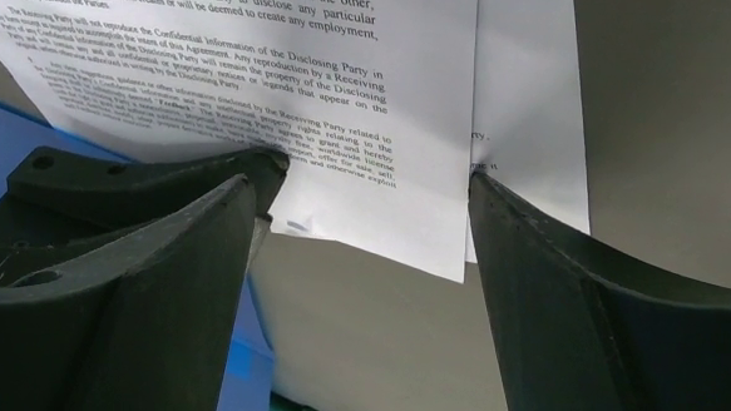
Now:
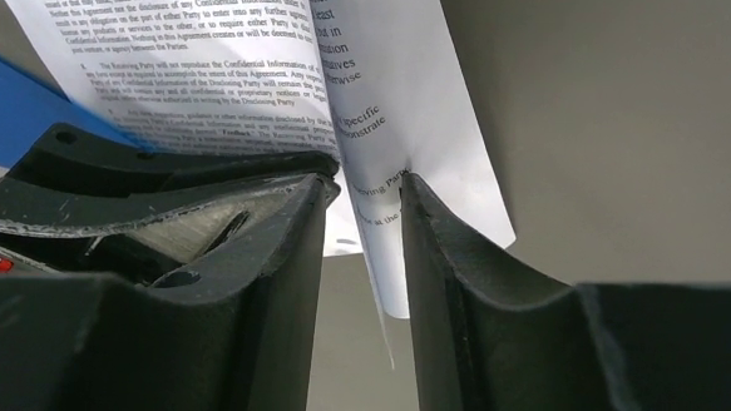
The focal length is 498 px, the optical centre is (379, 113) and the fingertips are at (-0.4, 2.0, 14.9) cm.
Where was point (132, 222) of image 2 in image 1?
[71, 240]
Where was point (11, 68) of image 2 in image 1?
[2, 108]
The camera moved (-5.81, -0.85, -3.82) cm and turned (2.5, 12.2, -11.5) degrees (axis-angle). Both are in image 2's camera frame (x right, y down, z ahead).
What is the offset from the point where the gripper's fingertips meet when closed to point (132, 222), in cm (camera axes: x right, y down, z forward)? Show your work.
Match in image 1: (71, 240)
Lens distortion: small
Without the rotation = (71, 240) rotated by (-2.5, -12.2, 11.5) degrees = (-132, 200)
Disparity in x = -132 - 132 = -264 px
Pixels from centre = -132 - 379 = -511 px
Depth = (focal length × move right - pixels from centre × move ahead) / disparity = (498 × (-5.81) - (-511) × (-3.82)) / (-264) = (-2893.38 - 1952.02) / (-264) = -4845.4 / (-264) = 18.4 cm
Right of the camera ≈ -9.4 cm
Down from the camera ≈ 4.1 cm
From the fingertips = (right, down, depth) - fingertips = (-9.4, 4.1, 18.4) - (-0.4, 2.0, 14.9) = (-9.0, 2.1, 3.5) cm
Would the fingertips close on that exact spot? no
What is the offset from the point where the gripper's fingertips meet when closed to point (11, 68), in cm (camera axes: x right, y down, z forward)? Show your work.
Match in image 1: (2, 108)
Lens distortion: small
Without the rotation = (2, 108) rotated by (-2.5, -12.2, 11.5) degrees = (-189, 27)
Disparity in x = -189 - 11 = -200 px
Pixels from centre = -189 - 379 = -568 px
Depth = (focal length × move right - pixels from centre × move ahead) / disparity = (498 × (-5.81) - (-568) × (-3.82)) / (-200) = (-2893.38 - 2169.76) / (-200) = -5063.14 / (-200) = 25.3 cm
Right of the camera ≈ -19.1 cm
Down from the camera ≈ -2.3 cm
From the fingertips = (right, down, depth) - fingertips = (-19.1, -2.3, 25.3) - (-0.4, 2.0, 14.9) = (-18.7, -4.3, 10.4) cm
Would the fingertips close on that exact spot? no
